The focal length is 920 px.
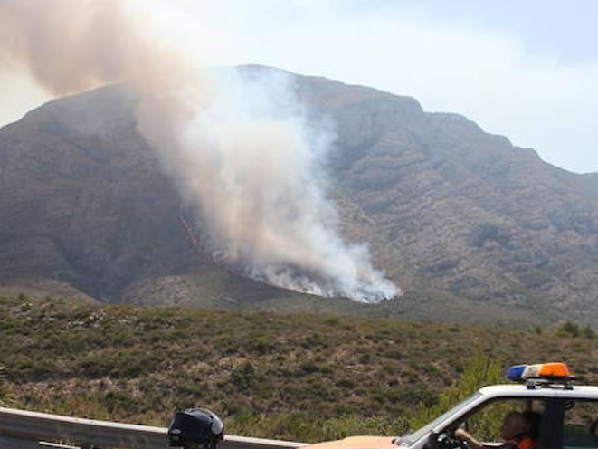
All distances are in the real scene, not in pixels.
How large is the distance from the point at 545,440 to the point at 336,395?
18.1m

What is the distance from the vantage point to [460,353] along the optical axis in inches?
1193

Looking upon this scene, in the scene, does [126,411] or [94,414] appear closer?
[94,414]

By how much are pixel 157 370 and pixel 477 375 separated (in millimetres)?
16053

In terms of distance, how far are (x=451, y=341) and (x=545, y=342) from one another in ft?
12.4

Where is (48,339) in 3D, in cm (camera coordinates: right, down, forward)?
(-832, 382, 3027)

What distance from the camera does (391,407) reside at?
78.5ft

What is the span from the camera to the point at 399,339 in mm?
32009

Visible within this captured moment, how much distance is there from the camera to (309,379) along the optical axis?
26126mm

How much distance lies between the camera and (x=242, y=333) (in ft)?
102

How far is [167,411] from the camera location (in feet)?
74.7

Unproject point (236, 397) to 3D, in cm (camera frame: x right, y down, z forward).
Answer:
(-169, 469, 2458)

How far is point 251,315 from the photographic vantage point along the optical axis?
36452 mm

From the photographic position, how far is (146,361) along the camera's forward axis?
27.7m

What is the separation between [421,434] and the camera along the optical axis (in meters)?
7.47

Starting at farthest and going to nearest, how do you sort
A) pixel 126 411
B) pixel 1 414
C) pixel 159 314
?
pixel 159 314 → pixel 126 411 → pixel 1 414

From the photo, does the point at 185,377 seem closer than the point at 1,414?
No

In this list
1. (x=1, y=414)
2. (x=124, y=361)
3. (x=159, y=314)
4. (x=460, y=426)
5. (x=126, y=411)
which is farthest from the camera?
(x=159, y=314)

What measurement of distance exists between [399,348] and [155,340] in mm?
8174

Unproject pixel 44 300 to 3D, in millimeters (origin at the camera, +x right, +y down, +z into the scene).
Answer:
(-10926, 3270, 39256)

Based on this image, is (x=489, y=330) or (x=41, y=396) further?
(x=489, y=330)

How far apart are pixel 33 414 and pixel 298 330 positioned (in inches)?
791

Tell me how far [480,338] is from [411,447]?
2704 cm
